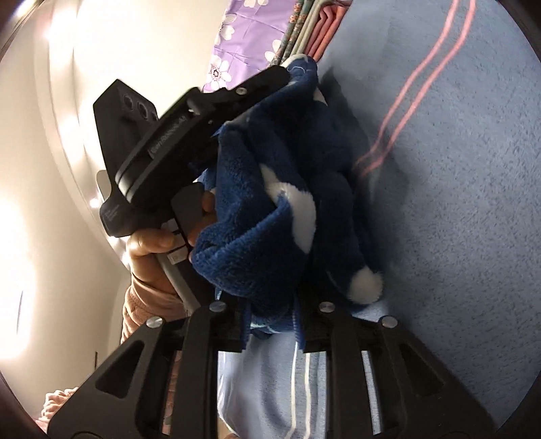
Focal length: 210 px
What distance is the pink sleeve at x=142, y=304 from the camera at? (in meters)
0.176 m
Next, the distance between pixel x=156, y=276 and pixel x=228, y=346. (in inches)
5.5 in
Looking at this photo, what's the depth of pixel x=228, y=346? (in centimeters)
6.6 cm
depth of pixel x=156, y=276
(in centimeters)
16.9 cm
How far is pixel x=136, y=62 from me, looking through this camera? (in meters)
0.981 m
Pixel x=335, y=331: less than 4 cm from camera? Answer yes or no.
No
